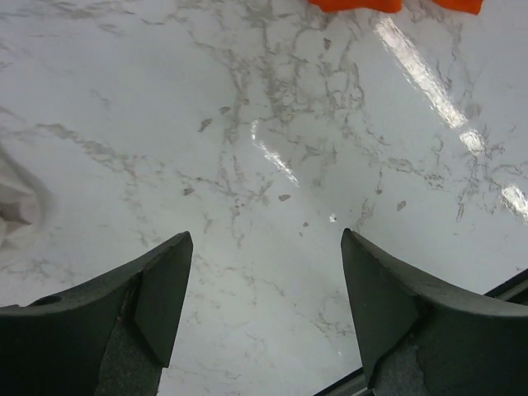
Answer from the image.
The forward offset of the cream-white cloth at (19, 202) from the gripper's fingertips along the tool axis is 9 cm.
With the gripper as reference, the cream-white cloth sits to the left.
